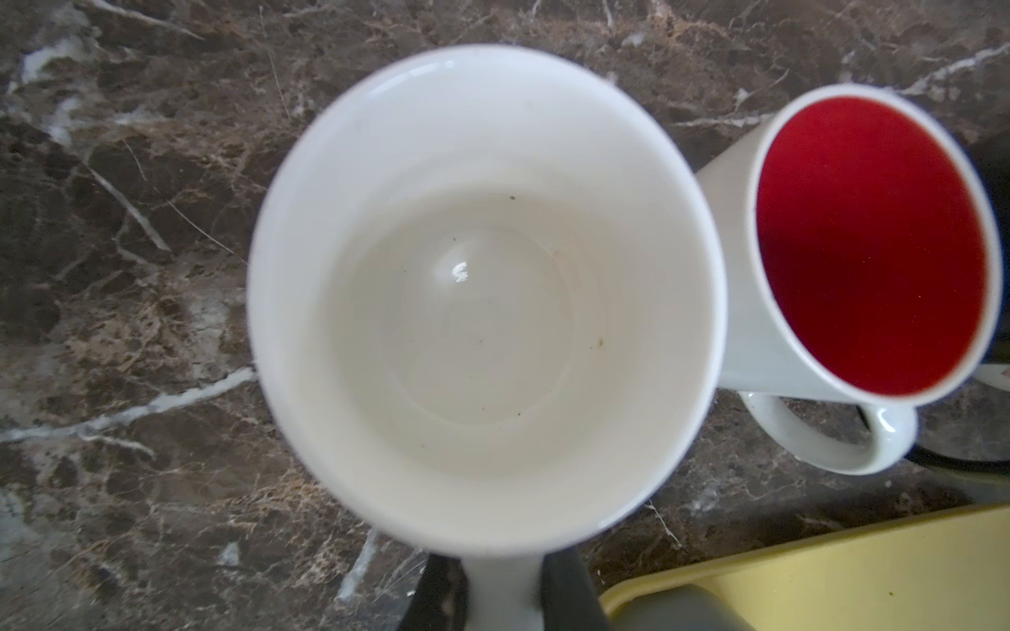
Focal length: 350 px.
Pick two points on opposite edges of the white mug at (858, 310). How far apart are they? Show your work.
True size ≈ 11.4 cm
Endpoints: (835, 85), (876, 471)
Size in pixels = √((876 − 835)² + (471 − 85)²) = 388 px
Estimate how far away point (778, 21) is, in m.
0.205
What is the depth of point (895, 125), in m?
0.107
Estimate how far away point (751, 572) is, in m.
0.065
